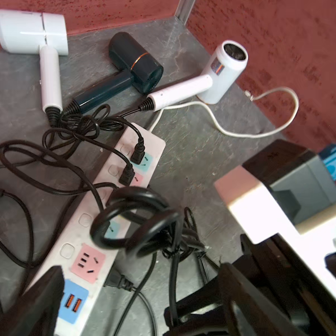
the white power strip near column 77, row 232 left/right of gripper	left
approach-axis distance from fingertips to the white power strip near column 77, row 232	12.8 cm
